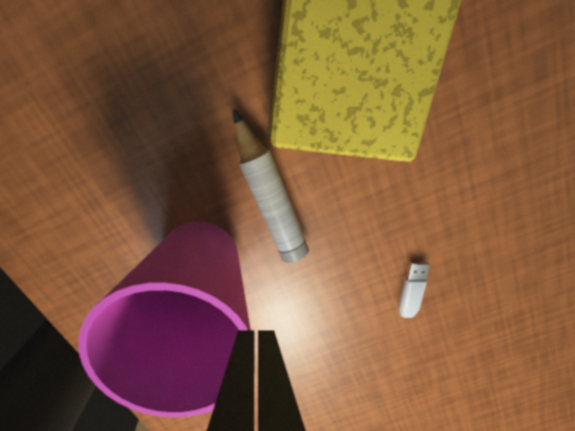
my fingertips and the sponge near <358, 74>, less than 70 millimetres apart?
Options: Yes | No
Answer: No
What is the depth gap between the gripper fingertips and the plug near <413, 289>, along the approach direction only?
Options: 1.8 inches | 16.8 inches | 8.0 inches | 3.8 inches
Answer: 3.8 inches
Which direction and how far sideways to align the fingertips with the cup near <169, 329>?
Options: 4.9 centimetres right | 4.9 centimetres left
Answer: 4.9 centimetres left
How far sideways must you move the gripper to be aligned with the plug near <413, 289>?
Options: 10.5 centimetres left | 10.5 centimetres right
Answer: 10.5 centimetres right
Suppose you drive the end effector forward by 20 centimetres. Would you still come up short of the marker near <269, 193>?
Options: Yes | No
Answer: No
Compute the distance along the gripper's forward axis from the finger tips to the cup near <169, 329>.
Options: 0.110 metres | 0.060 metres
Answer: 0.060 metres
